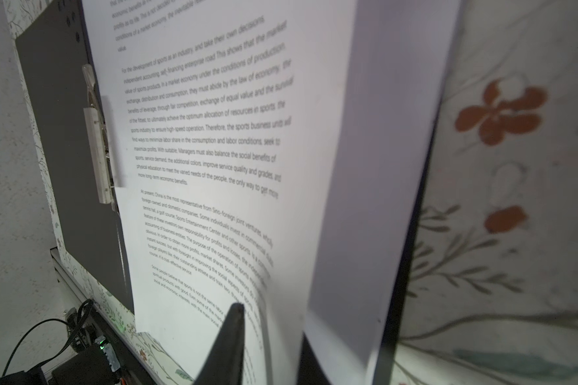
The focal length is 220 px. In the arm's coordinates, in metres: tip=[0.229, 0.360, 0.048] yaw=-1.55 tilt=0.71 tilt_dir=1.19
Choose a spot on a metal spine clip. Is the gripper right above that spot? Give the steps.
Metal spine clip: pixel (99, 152)
Going straight down, the gripper lands at: (287, 287)
Error right in the picture ≈ -0.153 m
Error up in the picture ≈ 0.062 m
Picture right, in the arm's axes = (cos(yaw), sin(yaw)) = (cos(-1.55), sin(-1.55)) = (0.021, -1.000)
Picture up, in the arm's axes = (-sin(yaw), cos(yaw)) = (1.000, 0.021)
Move = error right × picture right + error up × picture up = -0.153 × (0.021, -1.000) + 0.062 × (1.000, 0.021) = (0.059, 0.154) m
Target = tip + move = (0.229, 0.360) + (0.059, 0.154) = (0.288, 0.514) m
Length of the move = √(0.059² + 0.154²) = 0.165 m
Lined up (within 0.02 m)? 0.165 ≥ 0.02, so no
